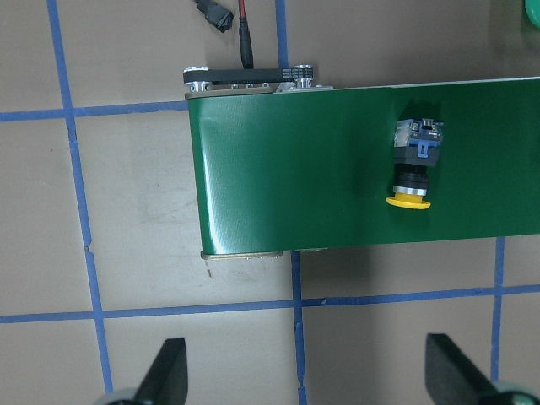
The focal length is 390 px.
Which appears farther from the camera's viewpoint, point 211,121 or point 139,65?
point 139,65

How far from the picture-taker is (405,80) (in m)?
0.423

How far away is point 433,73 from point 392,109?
10.2 centimetres

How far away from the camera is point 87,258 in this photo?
0.457 m

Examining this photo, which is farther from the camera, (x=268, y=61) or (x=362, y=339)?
(x=362, y=339)

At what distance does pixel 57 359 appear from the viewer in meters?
0.480

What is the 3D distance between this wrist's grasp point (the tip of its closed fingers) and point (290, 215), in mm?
220

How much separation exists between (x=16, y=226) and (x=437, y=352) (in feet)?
1.556

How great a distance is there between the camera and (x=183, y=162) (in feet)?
1.436

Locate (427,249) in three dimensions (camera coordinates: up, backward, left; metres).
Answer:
(-0.053, -0.457, -0.181)

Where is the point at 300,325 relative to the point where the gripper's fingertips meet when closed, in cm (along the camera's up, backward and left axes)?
(-8.9, -31.2, -2.2)

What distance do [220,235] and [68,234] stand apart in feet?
0.657

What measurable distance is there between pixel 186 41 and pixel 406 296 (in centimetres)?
38.1

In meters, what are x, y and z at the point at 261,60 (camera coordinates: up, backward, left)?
(0.153, -0.417, 0.012)

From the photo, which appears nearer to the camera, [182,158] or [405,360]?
[182,158]

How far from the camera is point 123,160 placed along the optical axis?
1.434ft

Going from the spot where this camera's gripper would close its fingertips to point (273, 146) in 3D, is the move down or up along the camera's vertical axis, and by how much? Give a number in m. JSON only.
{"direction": "up", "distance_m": 0.111}

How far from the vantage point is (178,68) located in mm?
419

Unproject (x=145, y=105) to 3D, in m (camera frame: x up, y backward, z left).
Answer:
(0.107, -0.426, 0.138)

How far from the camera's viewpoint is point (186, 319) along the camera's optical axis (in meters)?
0.471

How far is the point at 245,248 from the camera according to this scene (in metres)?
0.378

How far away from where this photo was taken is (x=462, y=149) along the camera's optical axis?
368mm

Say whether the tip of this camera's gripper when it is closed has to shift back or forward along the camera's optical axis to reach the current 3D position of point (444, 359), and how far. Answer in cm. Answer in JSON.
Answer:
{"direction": "back", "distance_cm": 3.2}

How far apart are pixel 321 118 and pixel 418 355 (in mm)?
320

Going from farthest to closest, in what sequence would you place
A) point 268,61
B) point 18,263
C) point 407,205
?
point 18,263 → point 268,61 → point 407,205

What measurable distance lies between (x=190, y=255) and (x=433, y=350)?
35.4cm

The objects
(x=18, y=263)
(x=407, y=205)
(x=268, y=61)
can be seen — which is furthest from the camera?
(x=18, y=263)
